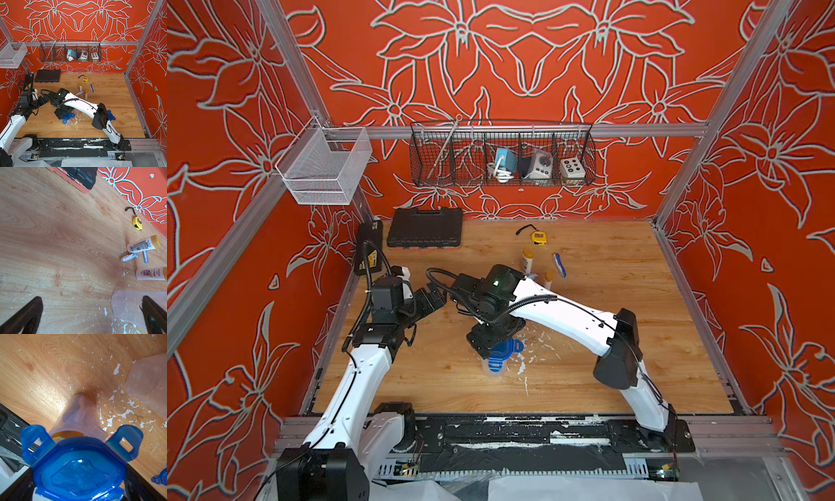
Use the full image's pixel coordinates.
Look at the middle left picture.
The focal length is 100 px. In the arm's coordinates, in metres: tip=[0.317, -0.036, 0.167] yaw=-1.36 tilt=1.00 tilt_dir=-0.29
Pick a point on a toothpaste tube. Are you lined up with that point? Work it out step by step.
Toothpaste tube: pixel (129, 257)
Going straight down, the gripper lands at: (48, 292)
Gap right in the picture: about 0.274 m
Gap up in the picture: about 0.106 m
Picture right, in the arm's axes = (cos(yaw), sin(yaw)) = (cos(-1.36), sin(-1.36)) = (0.209, -0.978)
Picture up, in the arm's axes = (-sin(yaw), cos(yaw)) = (0.978, 0.209)
Move = gap right * picture right + gap up * picture up = 0.274 * (0.209, -0.978) + 0.106 * (0.978, 0.209) = (0.161, -0.246) m
Target = tip + move = (0.317, -0.036) + (0.161, -0.246) = (0.478, -0.282) m
Distance to move = sqrt(0.161^2 + (-0.246)^2) = 0.294 m
Lined up (within 0.02 m)? 0.294 >= 0.02, so no
